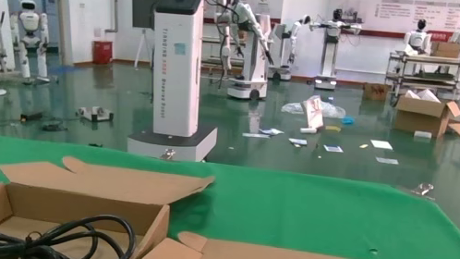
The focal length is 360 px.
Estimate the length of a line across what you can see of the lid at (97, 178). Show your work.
Actual span ~ 30.7 cm
Edge pixels: (0, 165), (196, 192)
Span in pixels = sqrt((196 - 0)**2 + (192 - 165)**2) = 198 px
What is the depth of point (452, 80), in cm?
576.4
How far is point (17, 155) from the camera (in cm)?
75.7
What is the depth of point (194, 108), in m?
2.72
